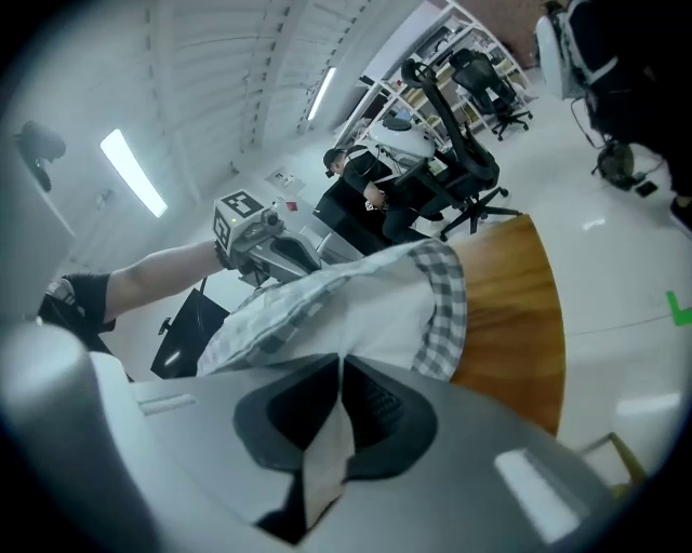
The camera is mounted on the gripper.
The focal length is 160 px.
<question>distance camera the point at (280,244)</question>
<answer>roughly 277 millimetres</answer>
